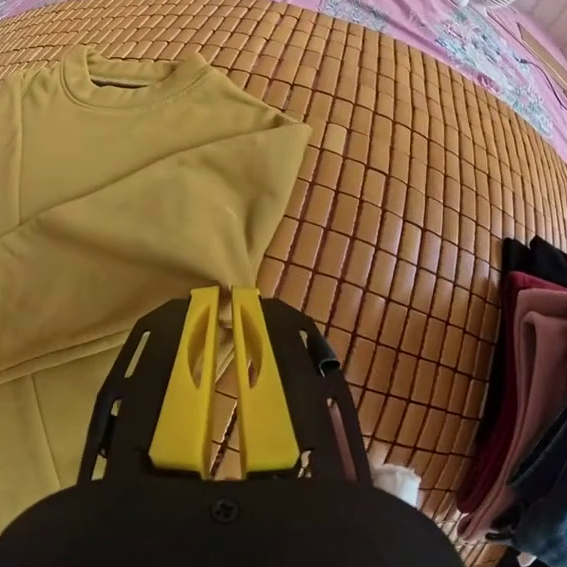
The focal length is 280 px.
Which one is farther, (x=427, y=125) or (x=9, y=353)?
(x=427, y=125)

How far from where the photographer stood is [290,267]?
0.819ft

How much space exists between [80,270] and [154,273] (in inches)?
3.04

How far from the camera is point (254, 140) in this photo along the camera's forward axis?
262 mm

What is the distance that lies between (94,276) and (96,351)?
7.0 cm

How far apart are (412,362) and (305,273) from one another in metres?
0.14

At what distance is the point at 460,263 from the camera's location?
0.28 m

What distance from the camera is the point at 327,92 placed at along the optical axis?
0.949ft

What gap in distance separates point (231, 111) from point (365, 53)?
233mm

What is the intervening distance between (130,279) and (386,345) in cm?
24.2

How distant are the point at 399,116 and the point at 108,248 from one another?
0.36 metres

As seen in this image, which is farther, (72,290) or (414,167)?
(414,167)

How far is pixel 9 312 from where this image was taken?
0.19 metres

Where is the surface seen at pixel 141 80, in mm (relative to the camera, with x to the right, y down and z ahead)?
(-160, -252, 259)

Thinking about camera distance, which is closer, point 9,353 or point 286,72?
point 9,353

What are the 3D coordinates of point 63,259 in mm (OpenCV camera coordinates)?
(-210, -25, 214)

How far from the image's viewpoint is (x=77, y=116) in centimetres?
23.9

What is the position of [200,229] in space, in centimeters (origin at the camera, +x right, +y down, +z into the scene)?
(-7.1, -4.7, 23.2)

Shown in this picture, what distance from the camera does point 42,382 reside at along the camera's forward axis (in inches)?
7.55

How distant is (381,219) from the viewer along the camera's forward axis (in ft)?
0.90

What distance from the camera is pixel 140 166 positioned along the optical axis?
24.2cm
